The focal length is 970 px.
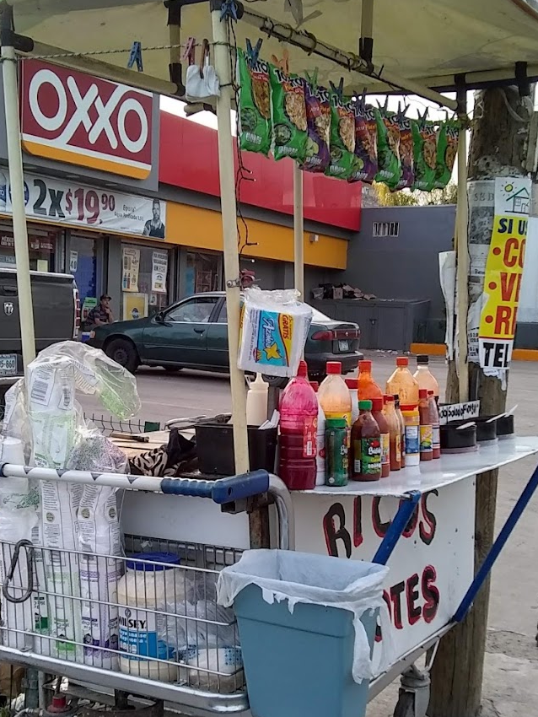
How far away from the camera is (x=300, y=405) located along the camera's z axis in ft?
9.40

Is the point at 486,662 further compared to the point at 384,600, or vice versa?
the point at 486,662

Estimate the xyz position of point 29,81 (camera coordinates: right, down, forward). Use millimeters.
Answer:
(-3677, -4227, 15237)

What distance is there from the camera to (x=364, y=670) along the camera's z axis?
240 cm

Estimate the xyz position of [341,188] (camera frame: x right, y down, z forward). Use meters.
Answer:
(1.58, -3.71, 21.61)

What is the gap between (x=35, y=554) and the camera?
2862mm

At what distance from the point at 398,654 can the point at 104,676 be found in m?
1.10

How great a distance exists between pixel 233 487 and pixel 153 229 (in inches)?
703

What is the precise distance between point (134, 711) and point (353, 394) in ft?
4.06

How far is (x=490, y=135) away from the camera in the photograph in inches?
168

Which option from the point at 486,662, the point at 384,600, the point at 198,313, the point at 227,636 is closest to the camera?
the point at 227,636

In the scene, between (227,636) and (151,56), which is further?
(151,56)

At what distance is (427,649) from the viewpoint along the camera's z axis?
363 centimetres

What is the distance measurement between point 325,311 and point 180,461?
77.9 feet

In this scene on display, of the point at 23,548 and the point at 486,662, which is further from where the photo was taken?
the point at 486,662

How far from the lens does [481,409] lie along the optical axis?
4247mm

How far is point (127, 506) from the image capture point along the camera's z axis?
9.72 ft

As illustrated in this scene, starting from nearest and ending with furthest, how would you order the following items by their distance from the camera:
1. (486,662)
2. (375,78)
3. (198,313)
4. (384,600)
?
1. (384,600)
2. (375,78)
3. (486,662)
4. (198,313)

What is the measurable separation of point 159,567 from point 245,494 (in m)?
0.45

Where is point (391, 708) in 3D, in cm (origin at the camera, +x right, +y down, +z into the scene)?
(57, 162, 438)

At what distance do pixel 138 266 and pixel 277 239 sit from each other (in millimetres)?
5214

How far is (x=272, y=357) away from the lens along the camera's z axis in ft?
9.61

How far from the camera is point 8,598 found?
284 centimetres
